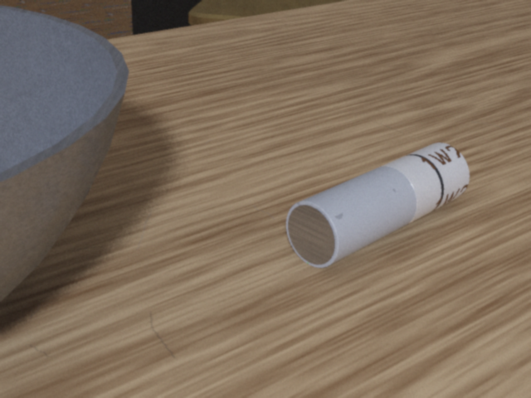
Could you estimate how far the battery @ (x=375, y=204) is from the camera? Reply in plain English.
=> The battery @ (x=375, y=204) sits 24.4 centimeters from the camera.
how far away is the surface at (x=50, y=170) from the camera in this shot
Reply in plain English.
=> The depth at the surface at (x=50, y=170) is 15.4 centimeters.
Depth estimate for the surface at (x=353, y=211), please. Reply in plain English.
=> Looking through the camera, the surface at (x=353, y=211) is about 23.8 centimeters away.
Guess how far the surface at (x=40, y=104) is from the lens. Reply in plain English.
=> The z-distance from the camera to the surface at (x=40, y=104) is 24.8 centimeters.
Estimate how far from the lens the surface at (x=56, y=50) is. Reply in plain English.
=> The camera sees the surface at (x=56, y=50) at a depth of 24.5 centimeters.
